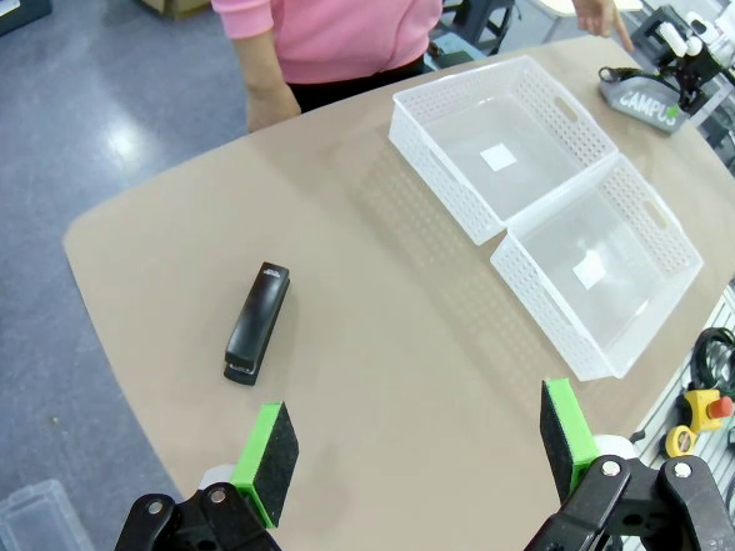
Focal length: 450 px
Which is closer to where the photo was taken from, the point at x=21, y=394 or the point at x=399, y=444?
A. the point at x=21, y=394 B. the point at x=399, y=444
B
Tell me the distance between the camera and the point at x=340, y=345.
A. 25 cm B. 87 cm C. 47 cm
C
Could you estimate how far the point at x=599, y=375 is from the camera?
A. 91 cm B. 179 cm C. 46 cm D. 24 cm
C
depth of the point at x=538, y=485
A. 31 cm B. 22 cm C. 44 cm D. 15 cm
C
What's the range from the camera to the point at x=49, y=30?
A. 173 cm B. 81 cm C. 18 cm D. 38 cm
A
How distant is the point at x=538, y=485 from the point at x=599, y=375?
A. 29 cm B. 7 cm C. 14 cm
C
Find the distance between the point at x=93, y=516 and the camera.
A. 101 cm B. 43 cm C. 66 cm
A
